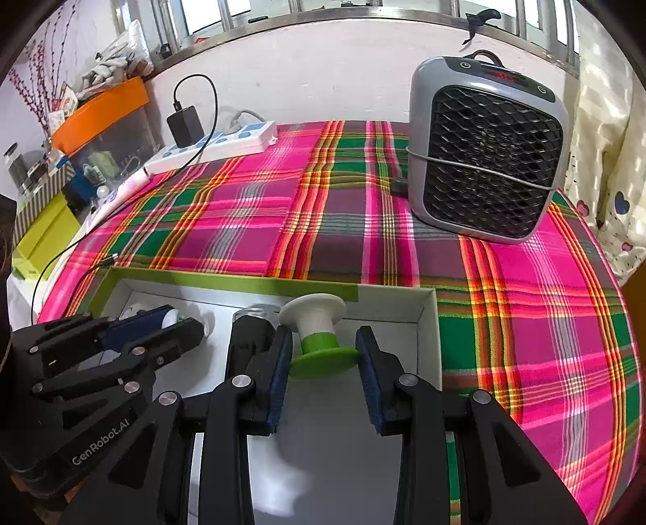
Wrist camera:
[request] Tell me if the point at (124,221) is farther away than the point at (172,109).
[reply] no
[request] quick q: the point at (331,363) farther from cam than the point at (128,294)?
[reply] no
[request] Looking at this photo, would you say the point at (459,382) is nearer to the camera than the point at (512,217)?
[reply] yes
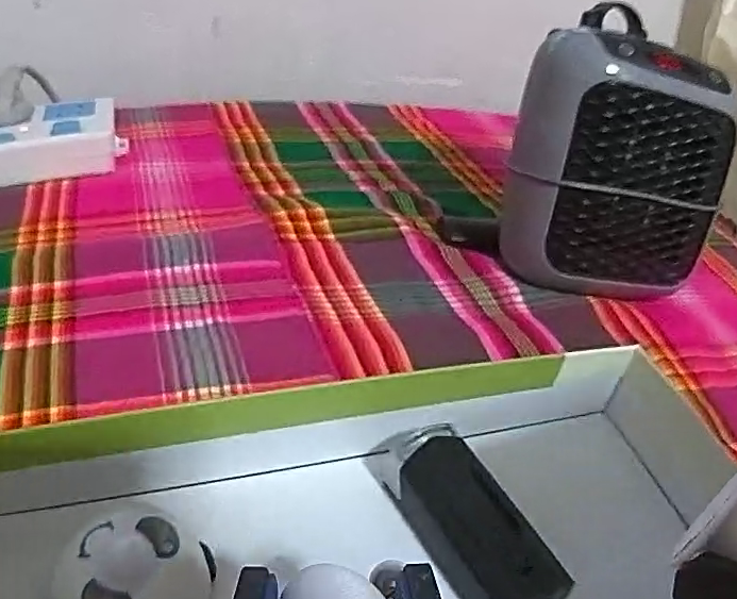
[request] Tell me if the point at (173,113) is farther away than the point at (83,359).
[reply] yes
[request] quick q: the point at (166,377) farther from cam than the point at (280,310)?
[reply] no
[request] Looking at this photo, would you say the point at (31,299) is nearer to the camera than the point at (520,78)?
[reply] yes
